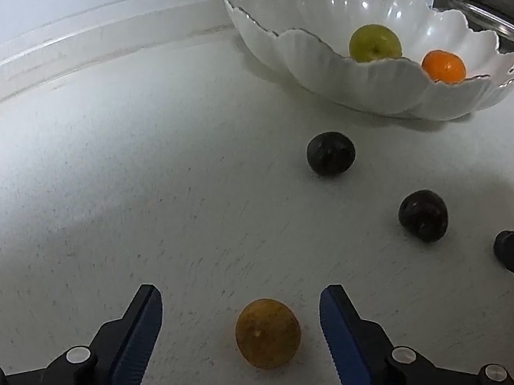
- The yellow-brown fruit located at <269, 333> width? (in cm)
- roughly 2.5 centimetres
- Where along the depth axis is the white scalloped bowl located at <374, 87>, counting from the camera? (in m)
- 0.187 metres, roughly.
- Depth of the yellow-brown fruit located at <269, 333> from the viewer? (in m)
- 0.114 metres.
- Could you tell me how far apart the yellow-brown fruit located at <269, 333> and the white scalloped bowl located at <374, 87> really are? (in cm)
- I'd say 15.8 centimetres.
